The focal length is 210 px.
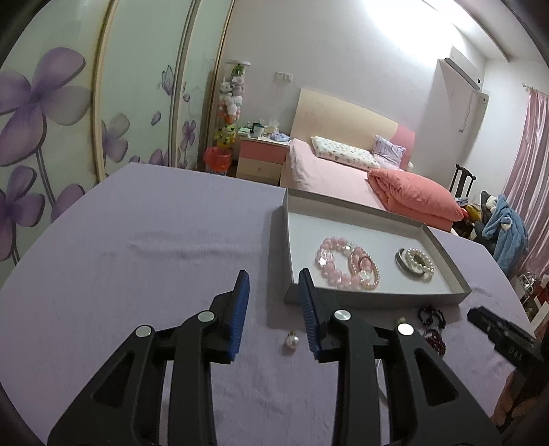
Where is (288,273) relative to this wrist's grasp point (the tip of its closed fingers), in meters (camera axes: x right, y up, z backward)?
(0.015, -0.017, -0.079)

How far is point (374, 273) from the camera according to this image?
0.268 meters

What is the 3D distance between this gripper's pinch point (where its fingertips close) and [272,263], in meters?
0.121

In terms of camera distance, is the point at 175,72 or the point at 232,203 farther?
the point at 175,72

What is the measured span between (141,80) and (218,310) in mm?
1143

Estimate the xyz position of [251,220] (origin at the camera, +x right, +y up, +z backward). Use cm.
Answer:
(-3.4, 0.4, -31.3)

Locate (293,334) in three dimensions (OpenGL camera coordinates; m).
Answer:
(0.018, -0.102, -0.175)

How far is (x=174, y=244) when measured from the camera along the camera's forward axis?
0.236m

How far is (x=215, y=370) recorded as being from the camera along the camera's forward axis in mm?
135

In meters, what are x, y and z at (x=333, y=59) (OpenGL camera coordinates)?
(0.598, 1.664, -1.618)

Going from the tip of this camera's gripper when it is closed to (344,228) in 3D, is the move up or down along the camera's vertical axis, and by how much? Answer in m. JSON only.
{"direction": "up", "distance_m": 0.025}

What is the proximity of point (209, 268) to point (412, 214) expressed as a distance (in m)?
1.365

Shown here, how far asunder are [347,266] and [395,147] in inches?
90.58

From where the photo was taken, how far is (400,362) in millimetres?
50

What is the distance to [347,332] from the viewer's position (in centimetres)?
6.7

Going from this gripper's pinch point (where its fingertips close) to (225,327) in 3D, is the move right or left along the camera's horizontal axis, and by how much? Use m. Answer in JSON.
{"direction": "left", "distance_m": 0.018}

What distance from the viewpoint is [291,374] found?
14.5 cm

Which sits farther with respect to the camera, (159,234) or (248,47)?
(248,47)

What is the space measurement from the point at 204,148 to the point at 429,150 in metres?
2.738

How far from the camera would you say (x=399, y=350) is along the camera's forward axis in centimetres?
5.4

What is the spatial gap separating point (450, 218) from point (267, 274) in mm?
1569

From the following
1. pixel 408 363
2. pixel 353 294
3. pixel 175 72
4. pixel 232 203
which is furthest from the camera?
pixel 175 72

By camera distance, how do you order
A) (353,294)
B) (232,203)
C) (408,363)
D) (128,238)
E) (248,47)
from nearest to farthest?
1. (408,363)
2. (353,294)
3. (128,238)
4. (232,203)
5. (248,47)

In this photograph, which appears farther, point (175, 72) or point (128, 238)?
point (175, 72)

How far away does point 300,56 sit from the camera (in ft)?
5.304

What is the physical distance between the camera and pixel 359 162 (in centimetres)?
174.2

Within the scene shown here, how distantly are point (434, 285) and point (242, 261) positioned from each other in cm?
31.3
